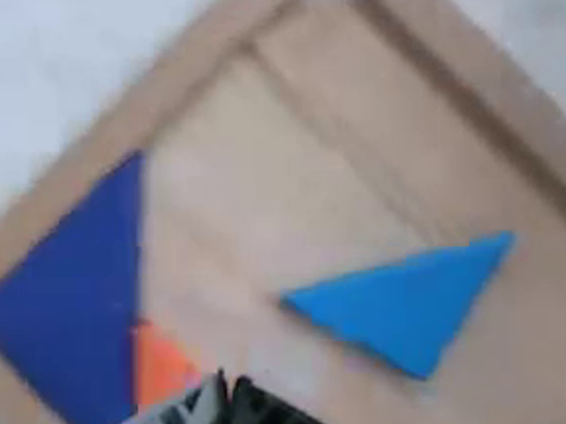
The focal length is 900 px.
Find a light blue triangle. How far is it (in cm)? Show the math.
Position in the image: (401, 310)
Edges: (398, 263), (429, 376)
Size in pixels = √((429 − 398)² + (376 − 263)²) = 117 px
Actual size ≈ 2.3 cm
Distance = focal length × actual size / size in pixels = 900 × 2.3 / 117 = 17.7 cm
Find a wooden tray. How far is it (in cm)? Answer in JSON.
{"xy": [330, 127], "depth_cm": 16.8}
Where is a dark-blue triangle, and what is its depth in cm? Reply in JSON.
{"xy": [58, 316], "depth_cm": 17.6}
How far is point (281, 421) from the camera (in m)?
0.121
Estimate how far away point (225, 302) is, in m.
0.173
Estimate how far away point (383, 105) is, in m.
0.167
